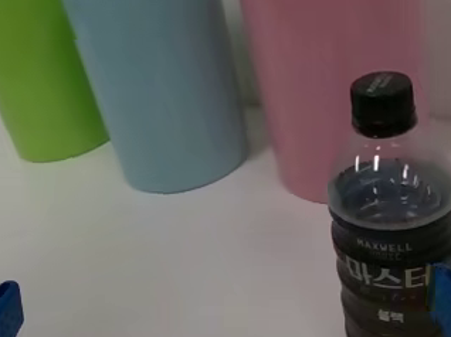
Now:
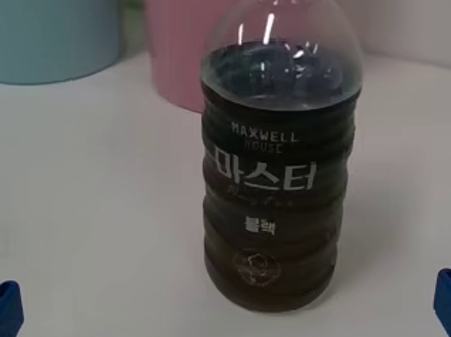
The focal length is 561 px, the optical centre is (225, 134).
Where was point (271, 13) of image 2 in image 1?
[376, 154]
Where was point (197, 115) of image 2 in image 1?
[323, 208]
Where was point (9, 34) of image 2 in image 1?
[156, 153]
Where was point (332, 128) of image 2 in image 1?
[438, 236]
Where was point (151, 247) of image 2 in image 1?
[299, 332]
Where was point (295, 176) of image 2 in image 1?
[414, 276]
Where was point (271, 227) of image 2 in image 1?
[400, 316]
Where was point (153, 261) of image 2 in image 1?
out of view
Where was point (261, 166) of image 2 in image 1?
[385, 271]
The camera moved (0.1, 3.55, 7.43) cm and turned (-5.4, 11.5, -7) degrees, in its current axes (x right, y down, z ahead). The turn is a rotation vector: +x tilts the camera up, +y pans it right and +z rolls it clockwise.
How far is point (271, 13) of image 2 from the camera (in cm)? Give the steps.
In image 1: (376, 154)
Lens distortion: small
Corrected for the turn = (376, 154) rotated by (5.4, -11.5, 7) degrees = (260, 112)
Disparity in y = 112 - 13 = 99 px
Pixels from centre = 112 - 134 = -22 px
Depth = (focal length * move down - pixels from centre * move ahead) / disparity = (561 * 3.55 - (-22) * 7.43) / 99 = (1991.55 - (-163.46)) / 99 = 2155.01 / 99 = 21.8 cm
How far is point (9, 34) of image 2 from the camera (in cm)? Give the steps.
In image 1: (156, 153)
Lens distortion: small
Corrected for the turn = (156, 153) rotated by (5.4, -11.5, 7) degrees = (38, 84)
Disparity in y = 84 - 34 = 50 px
Pixels from centre = 84 - 134 = -50 px
Depth = (focal length * move down - pixels from centre * move ahead) / disparity = (561 * 3.55 - (-50) * 7.43) / 50 = (1991.55 - (-371.5)) / 50 = 2363.05 / 50 = 47.3 cm
